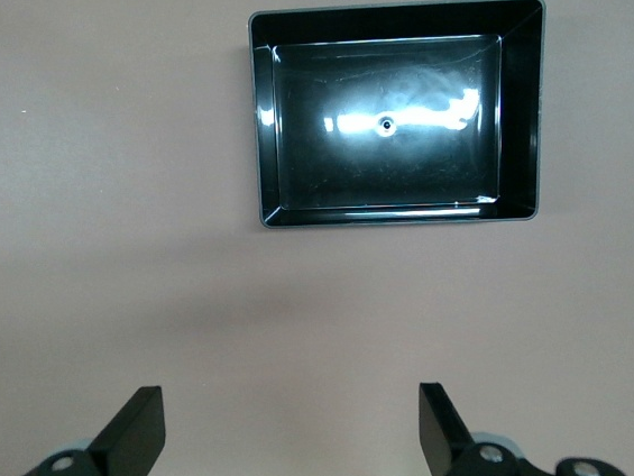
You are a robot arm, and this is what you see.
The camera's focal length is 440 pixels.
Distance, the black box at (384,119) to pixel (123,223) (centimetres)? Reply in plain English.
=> The 3D distance between the black box at (384,119) and pixel (123,223) comes to 40cm.
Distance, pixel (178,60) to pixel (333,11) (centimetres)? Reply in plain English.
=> The 3D distance between pixel (178,60) and pixel (333,11) comes to 23cm.
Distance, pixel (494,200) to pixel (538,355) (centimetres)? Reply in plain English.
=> The 3D distance between pixel (494,200) and pixel (538,355) comes to 24cm.
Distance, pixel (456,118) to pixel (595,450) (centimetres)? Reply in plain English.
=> The 3D distance between pixel (456,118) and pixel (595,450) comes to 53cm.
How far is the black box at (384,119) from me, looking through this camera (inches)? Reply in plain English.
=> The distance from the camera to the black box at (384,119) is 23in.
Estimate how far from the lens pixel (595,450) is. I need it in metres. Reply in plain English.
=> Pixel (595,450) is at a depth of 0.64m.
